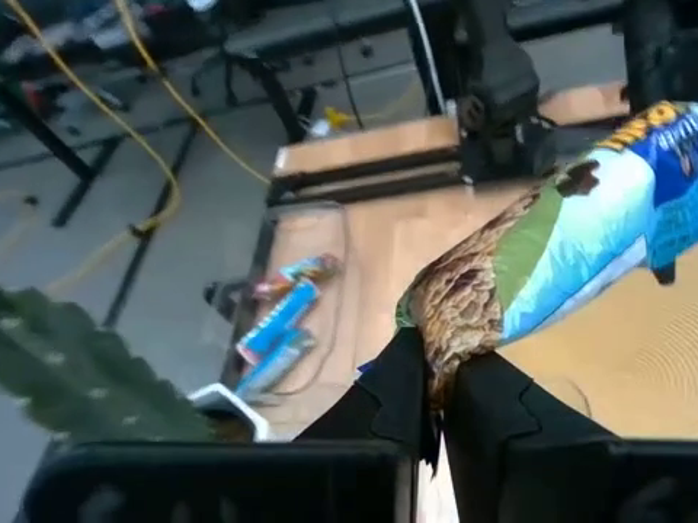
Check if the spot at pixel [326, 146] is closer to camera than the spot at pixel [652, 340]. no
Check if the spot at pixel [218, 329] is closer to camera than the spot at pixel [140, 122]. yes
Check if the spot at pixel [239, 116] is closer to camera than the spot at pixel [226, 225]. no
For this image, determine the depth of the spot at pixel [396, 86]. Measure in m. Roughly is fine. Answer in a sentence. As far as I can tell, the spot at pixel [396, 86] is 2.4 meters from the camera.
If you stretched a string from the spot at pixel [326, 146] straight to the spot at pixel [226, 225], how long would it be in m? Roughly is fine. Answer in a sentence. The estimated distance from the spot at pixel [226, 225] to the spot at pixel [326, 146] is 1.6 meters.
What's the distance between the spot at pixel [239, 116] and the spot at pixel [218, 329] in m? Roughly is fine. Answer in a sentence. Between the spot at pixel [239, 116] and the spot at pixel [218, 329], the distance is 2.6 meters.
